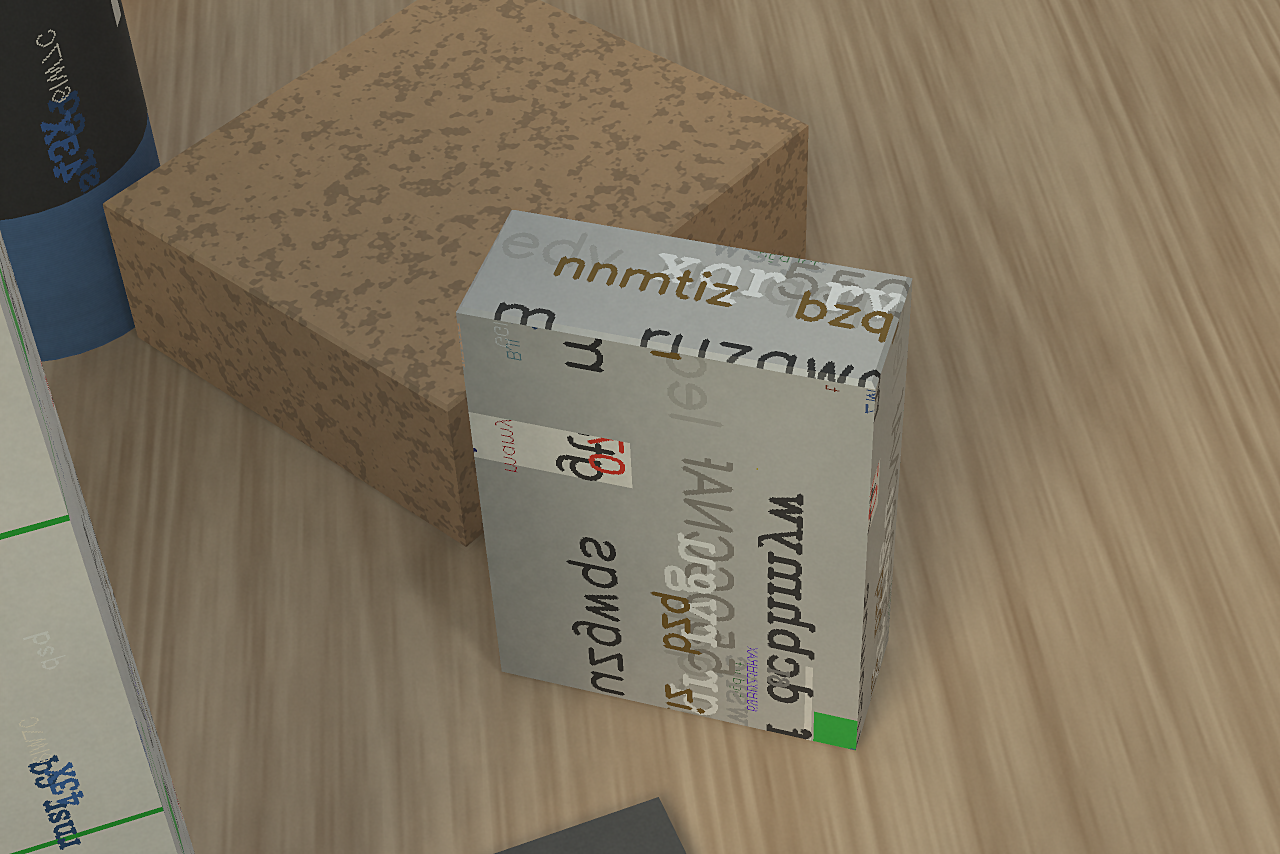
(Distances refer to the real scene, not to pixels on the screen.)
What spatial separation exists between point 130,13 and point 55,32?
0.486 feet

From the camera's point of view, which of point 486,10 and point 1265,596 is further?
point 486,10

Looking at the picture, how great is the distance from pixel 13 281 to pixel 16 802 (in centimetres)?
6.4

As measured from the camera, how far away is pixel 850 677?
0.39 metres

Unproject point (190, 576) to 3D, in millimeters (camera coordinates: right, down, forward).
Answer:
(-89, 30, 437)

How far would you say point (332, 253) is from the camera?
44.5 centimetres

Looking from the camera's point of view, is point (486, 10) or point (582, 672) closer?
point (582, 672)

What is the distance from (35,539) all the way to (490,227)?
0.22 meters

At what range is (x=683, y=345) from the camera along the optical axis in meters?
0.34

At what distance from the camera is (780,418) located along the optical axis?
346 millimetres

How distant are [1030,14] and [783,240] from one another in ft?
0.40

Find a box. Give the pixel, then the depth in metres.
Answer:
(405, 206), 0.455 metres

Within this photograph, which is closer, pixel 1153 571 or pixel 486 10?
pixel 1153 571

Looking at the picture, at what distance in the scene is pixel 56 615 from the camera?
0.24m

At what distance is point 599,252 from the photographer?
14.17 inches

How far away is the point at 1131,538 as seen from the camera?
1.427 ft

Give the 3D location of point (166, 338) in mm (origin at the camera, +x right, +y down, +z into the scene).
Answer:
(-102, -19, 477)

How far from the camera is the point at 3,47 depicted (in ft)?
1.41
